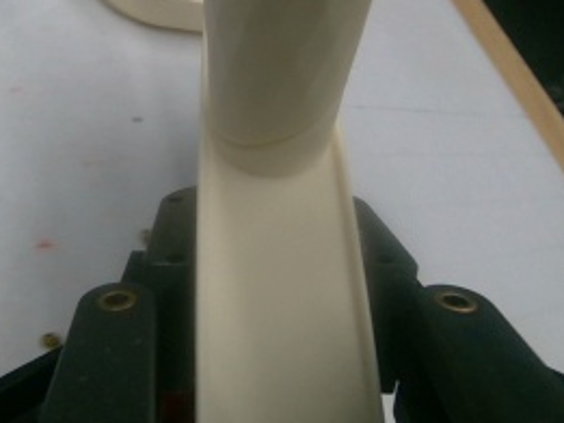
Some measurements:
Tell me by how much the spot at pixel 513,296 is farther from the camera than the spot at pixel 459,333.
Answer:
0.167 meters
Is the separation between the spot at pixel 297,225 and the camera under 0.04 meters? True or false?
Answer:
False
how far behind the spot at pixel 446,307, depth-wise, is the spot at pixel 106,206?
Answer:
0.077 meters
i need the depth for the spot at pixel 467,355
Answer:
0.064 meters
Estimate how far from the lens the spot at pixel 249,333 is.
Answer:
0.074 meters
